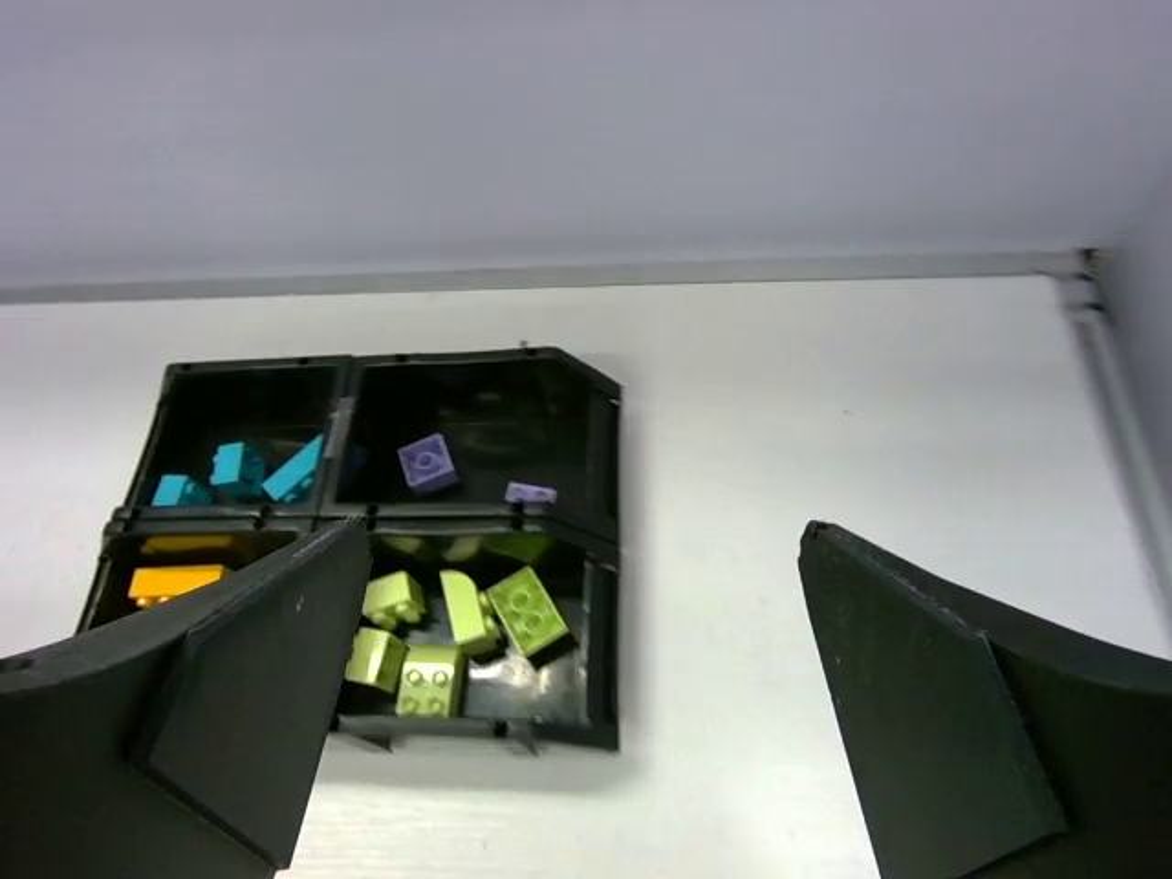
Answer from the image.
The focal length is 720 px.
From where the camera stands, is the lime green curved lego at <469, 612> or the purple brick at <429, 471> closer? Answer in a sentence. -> From the camera's viewpoint, the closer of the lime green curved lego at <469, 612> and the purple brick at <429, 471> is the lime green curved lego.
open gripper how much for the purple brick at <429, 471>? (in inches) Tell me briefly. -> The purple brick at <429, 471> is roughly 1.3 inches across.
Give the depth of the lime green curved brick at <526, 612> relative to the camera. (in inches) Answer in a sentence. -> From the look of it, the lime green curved brick at <526, 612> is 17.5 inches from the camera.
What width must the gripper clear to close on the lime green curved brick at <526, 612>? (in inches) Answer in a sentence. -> To grasp the lime green curved brick at <526, 612>, the gripper must open about 1.3 inches.
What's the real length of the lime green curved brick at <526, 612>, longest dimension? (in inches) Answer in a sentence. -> In real life, the lime green curved brick at <526, 612> is about 1.9 inches long.
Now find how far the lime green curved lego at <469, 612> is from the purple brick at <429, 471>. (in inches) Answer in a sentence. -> The lime green curved lego at <469, 612> lies at a distance from the purple brick at <429, 471> of about 4.4 inches.
